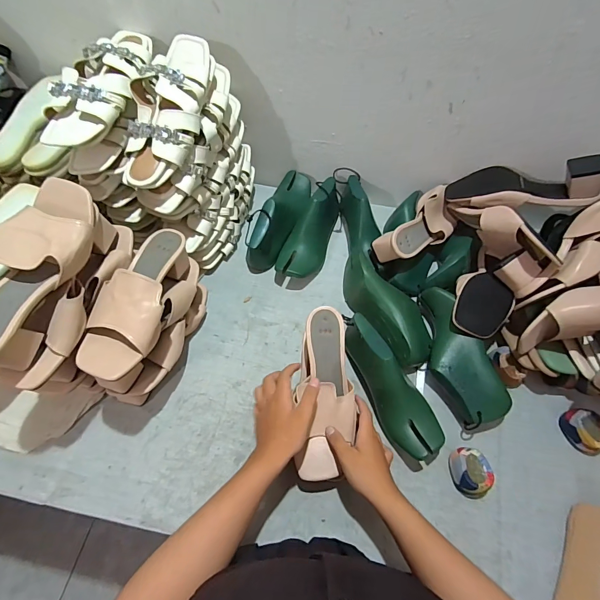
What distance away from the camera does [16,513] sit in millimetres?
1089

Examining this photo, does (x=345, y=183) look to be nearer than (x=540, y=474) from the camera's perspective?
No

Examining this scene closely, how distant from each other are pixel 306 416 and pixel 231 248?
38.9 cm

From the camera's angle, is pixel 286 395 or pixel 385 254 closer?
pixel 286 395

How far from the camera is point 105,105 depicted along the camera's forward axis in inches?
18.75

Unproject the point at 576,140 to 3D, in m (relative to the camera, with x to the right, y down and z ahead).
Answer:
(0.481, -0.278, 0.604)

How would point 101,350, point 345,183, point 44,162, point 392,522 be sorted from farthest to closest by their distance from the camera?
point 345,183 > point 44,162 > point 101,350 > point 392,522

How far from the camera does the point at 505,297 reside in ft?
1.878

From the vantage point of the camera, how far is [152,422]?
21.76 inches

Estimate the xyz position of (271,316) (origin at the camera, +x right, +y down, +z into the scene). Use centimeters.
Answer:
(-5.4, 3.1, 65.0)

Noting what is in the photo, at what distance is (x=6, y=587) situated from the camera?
101.4 cm

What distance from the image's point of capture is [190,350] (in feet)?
2.011

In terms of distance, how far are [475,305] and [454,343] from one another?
71 mm

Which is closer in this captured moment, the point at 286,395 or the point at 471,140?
the point at 286,395

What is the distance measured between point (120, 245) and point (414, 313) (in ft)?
1.597

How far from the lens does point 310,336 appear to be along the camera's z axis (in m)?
0.513

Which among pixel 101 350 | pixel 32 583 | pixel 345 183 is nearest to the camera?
pixel 101 350

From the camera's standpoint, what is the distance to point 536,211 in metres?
0.715

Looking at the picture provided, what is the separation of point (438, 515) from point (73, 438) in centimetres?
55.6

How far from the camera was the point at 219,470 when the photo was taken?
1.715 feet

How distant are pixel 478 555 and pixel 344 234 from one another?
0.573m

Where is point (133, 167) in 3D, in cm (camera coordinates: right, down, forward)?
(-23.6, -18.7, 49.2)

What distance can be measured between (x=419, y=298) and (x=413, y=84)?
0.349m
